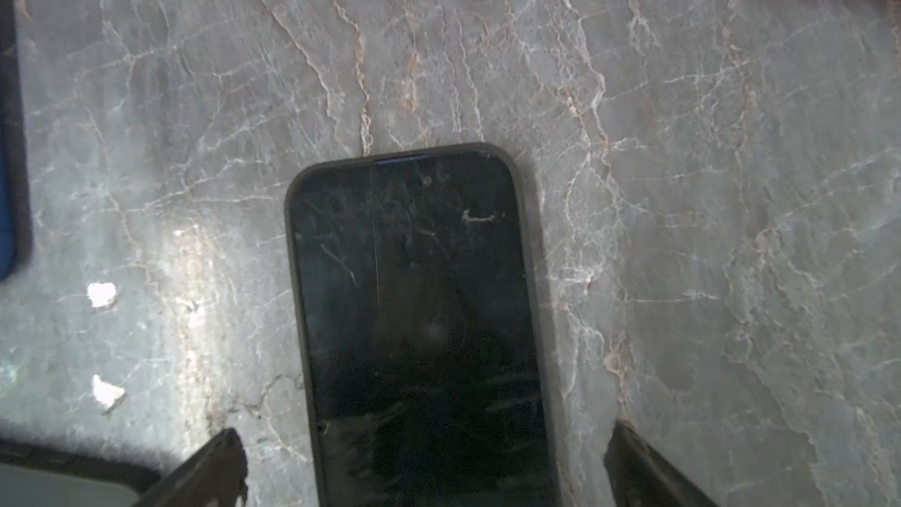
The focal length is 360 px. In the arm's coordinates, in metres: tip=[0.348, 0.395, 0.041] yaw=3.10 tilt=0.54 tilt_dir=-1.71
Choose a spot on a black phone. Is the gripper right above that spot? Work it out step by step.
Black phone: pixel (417, 324)
Where the gripper would land: (415, 422)
Offset right in the image ≈ 0.001 m
Offset up in the image ≈ 0.028 m
Image right, in the arm's axes = (cos(yaw), sin(yaw)) = (cos(3.10), sin(3.10)) = (-0.999, 0.042)
Image up, in the arm's axes = (-sin(yaw), cos(yaw)) = (-0.042, -0.999)
Move = offset right · image right + offset up · image up = 0.001 · (-0.999, 0.042) + 0.028 · (-0.042, -0.999) = (-0.002, -0.028) m
Target = tip + move = (0.348, 0.395) + (-0.002, -0.028) = (0.346, 0.367) m
Distance to move = √((-0.002)² + (-0.028)²) = 0.028 m
Lined up (within 0.02 m)? 0.028 ≥ 0.02, so no
